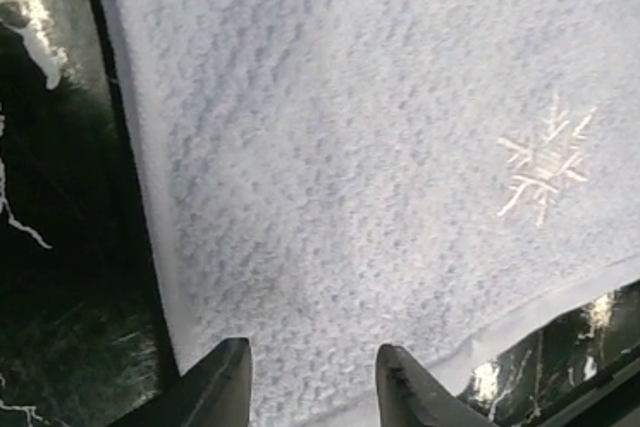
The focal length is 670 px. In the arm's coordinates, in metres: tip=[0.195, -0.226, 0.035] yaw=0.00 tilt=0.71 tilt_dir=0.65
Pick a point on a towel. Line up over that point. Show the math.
Towel: pixel (439, 92)
Going straight down, the gripper lands at: (252, 311)
Offset right in the image ≈ 0.054 m
Offset up in the image ≈ 0.049 m
Image right, in the arm's axes = (cos(yaw), sin(yaw)) = (cos(0.00), sin(0.00)) = (1.000, 0.000)
Image up, in the arm's axes = (-sin(yaw), cos(yaw)) = (0.000, 1.000)
Move = offset right · image right + offset up · image up = 0.054 · (1.000, 0.000) + 0.049 · (0.000, 1.000) = (0.054, 0.049) m
New position = tip + move = (0.195, -0.226) + (0.054, 0.049) = (0.249, -0.177) m
Distance to move = √(0.054² + 0.049²) = 0.073 m
Already lined up (within 0.02 m)? 0.073 ≥ 0.02, so no
